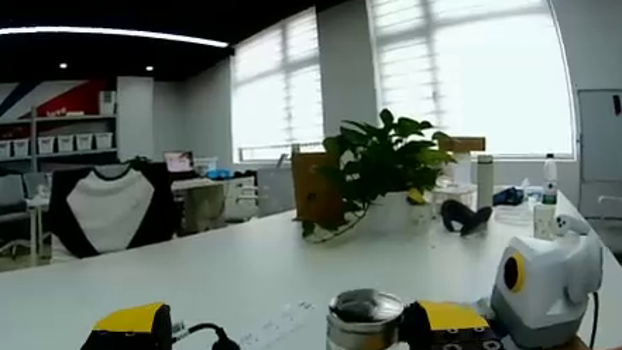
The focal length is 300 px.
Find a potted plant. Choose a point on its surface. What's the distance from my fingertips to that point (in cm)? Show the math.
Where the fingertips would meet: pixel (287, 290), depth ≈ 12.4 cm
Potted plant: pixel (385, 164), depth ≈ 81.3 cm
Ahead = object depth − fingertip depth = 81.3 − 12.4 = 68.9 cm
Right of the fingertips ≈ 26.5 cm
Down from the fingertips ≈ -8.3 cm
Straight-line distance = √(ahead² + right² + down²) = √(68.9² + 26.5² + (-8.3)²) = 74.3 cm
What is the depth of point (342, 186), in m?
0.859
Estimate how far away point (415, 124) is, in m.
0.807
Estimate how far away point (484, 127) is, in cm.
193.4
